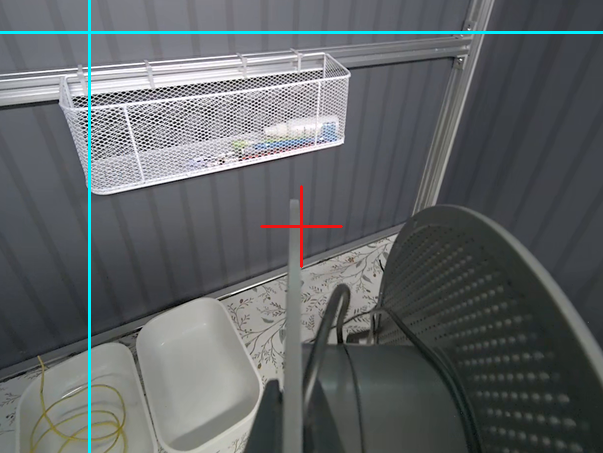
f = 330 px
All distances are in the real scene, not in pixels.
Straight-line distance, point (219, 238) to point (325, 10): 456 mm.
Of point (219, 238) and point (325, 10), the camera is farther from point (219, 238).
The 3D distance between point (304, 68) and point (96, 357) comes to 586 mm.
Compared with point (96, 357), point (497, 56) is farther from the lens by 125 mm.
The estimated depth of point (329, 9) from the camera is 555 mm.
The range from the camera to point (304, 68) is 561 mm.
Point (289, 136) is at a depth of 541 mm.
